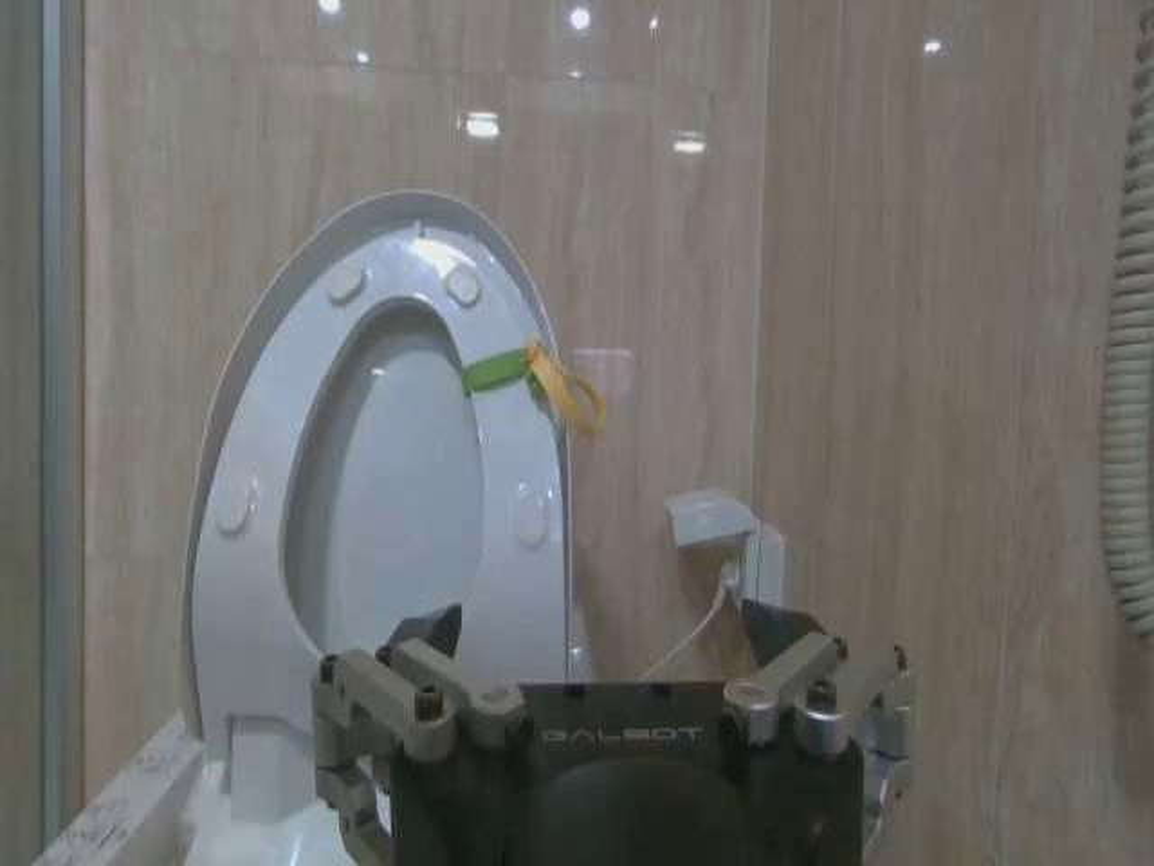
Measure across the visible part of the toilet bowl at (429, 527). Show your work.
Real size ≈ 37.7 cm
Edges: (190, 527), (567, 527)
Apparent size = 567 − 190 = 377 px
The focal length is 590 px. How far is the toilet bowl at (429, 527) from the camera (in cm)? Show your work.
Distance from the camera = focal length × real size ÷ apparent size = 590 × 37.7 ÷ 377 = 59.0 cm
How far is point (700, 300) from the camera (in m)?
0.908
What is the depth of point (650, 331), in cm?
90.6
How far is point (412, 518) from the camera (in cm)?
64.4
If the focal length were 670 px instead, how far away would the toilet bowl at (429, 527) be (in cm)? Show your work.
Distance from the camera = focal length × real size ÷ apparent size = 670 × 37.7 ÷ 377 = 67.0 cm
